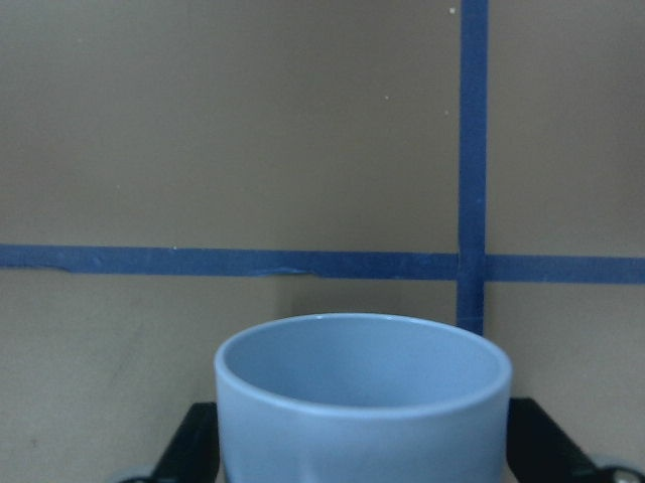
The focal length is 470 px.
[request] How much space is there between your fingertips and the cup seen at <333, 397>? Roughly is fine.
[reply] 1 cm
